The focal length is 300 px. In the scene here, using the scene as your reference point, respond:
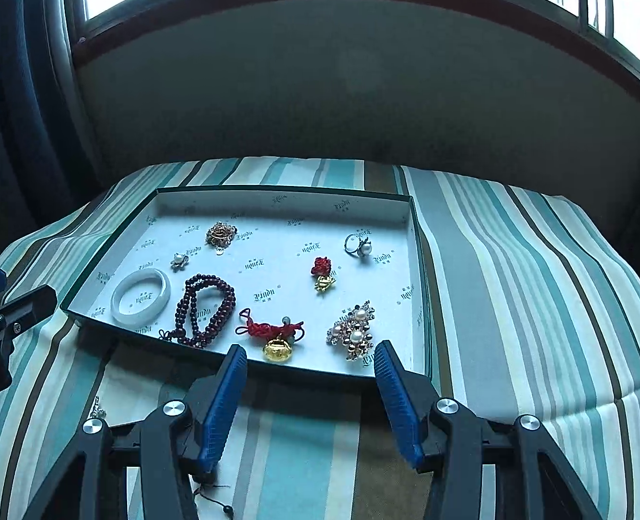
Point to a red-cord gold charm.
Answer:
[276,340]

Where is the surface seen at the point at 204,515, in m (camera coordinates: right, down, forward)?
(-0.073, 0.162, 0.122)

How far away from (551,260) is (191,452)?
0.40 meters

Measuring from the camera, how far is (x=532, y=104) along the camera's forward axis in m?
0.52

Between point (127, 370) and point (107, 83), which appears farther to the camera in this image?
point (107, 83)

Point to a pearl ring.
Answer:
(358, 245)

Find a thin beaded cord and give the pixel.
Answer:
(224, 503)

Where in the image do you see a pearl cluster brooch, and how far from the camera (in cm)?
[353, 330], 20.8 cm

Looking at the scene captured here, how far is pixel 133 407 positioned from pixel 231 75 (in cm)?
70.6

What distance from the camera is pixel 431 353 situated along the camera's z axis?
0.17 meters

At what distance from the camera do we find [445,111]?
0.60 m

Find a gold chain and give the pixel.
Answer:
(221, 235)

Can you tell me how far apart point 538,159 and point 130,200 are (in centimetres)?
98.5

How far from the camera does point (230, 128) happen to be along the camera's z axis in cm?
69.0

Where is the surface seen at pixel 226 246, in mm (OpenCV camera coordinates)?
(-101, -15, 305)

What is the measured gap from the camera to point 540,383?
17.7 centimetres

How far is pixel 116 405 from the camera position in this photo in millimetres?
172

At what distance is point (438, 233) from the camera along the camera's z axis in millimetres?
331

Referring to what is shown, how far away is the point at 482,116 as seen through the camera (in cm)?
58.4

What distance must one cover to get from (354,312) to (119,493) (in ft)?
0.64

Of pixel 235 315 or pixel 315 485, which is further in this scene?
pixel 235 315
